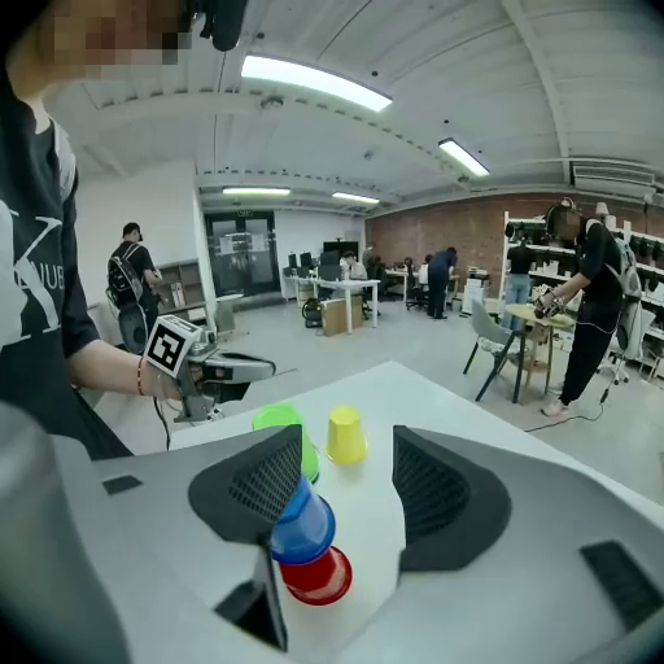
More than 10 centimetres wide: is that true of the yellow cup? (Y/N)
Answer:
N
